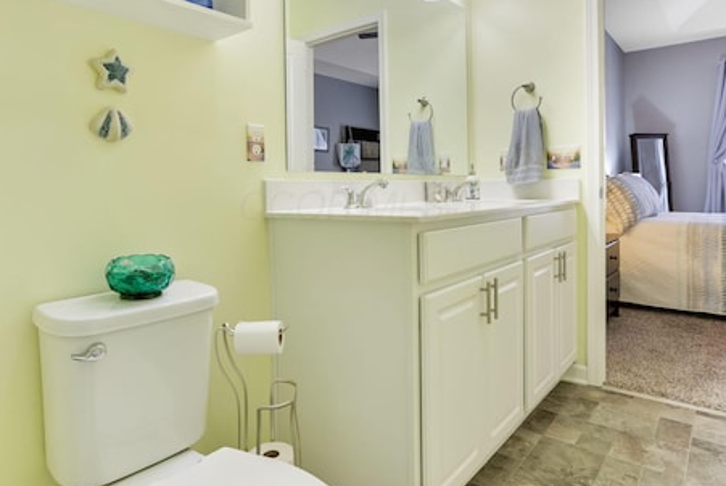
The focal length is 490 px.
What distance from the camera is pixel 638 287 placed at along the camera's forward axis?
3554 mm

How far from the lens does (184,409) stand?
3.69ft

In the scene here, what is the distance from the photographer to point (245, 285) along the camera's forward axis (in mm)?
1480

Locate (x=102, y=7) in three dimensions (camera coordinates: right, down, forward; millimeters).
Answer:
(-608, -550, 1064)

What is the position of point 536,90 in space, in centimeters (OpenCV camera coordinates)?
(86, -76, 239)

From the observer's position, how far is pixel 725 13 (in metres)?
4.53

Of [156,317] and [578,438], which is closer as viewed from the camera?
[156,317]

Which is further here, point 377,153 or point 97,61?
point 377,153

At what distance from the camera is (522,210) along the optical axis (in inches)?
68.6

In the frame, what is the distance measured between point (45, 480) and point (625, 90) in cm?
657

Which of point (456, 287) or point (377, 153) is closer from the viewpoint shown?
point (456, 287)

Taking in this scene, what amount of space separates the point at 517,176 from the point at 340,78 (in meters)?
1.06

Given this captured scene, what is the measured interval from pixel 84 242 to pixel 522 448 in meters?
1.61

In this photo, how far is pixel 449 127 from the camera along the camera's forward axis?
2449 millimetres

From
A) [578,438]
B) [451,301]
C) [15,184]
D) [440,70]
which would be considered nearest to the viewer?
[15,184]

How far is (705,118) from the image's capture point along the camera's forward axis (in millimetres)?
5521

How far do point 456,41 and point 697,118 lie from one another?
4.53 metres

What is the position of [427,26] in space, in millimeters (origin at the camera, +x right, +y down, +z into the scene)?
(310, -1048, 2280)

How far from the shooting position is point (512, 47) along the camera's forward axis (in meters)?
2.44

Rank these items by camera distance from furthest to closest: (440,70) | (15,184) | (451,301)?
(440,70) → (451,301) → (15,184)

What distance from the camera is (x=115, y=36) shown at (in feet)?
3.68

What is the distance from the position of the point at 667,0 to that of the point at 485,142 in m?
2.94

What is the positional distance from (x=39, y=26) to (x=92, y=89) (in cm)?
16
